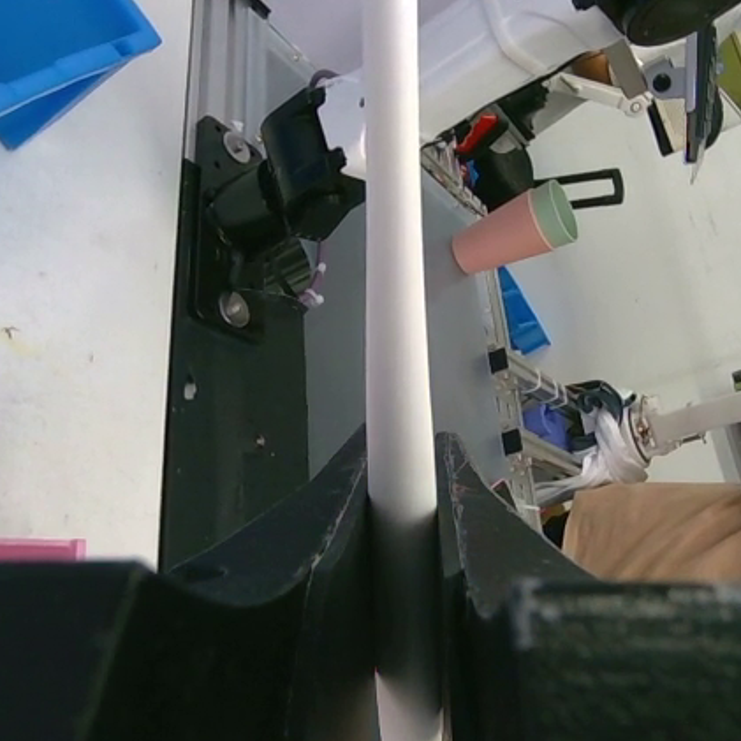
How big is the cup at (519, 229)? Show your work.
Physical size: about 16.6 cm
Opposite edges: (457, 258), (571, 207)
Size in the image = sqrt((571 - 457)^2 + (258 - 207)^2) = 125 px
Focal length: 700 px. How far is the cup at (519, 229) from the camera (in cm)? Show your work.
Distance from the camera = focal length * physical size / size in the image = 700 * 16.6 / 125 = 93.0 cm
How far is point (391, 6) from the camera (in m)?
0.115
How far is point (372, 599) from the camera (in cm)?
9.7
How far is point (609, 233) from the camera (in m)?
2.423
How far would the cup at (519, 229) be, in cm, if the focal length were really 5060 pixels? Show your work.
Distance from the camera = focal length * physical size / size in the image = 5060 * 16.6 / 125 = 672.0 cm
